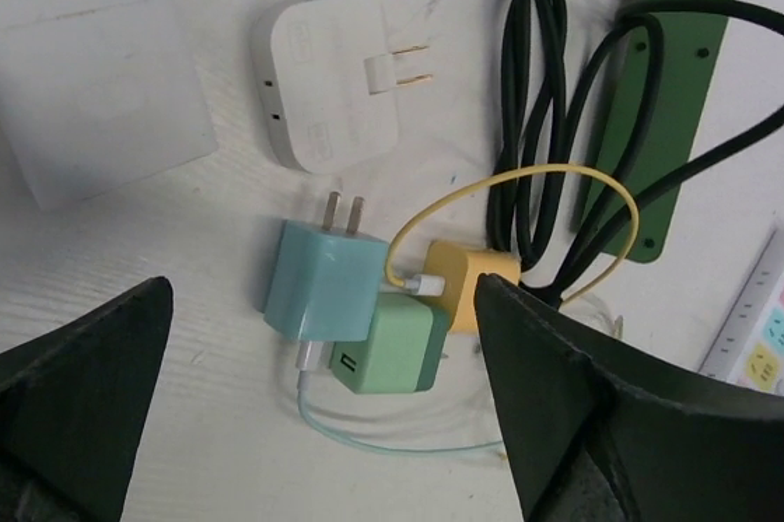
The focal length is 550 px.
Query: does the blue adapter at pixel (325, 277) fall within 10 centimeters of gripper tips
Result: yes
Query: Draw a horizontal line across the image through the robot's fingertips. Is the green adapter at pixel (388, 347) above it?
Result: no
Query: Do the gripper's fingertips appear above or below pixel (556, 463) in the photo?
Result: above
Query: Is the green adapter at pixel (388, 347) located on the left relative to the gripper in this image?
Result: no
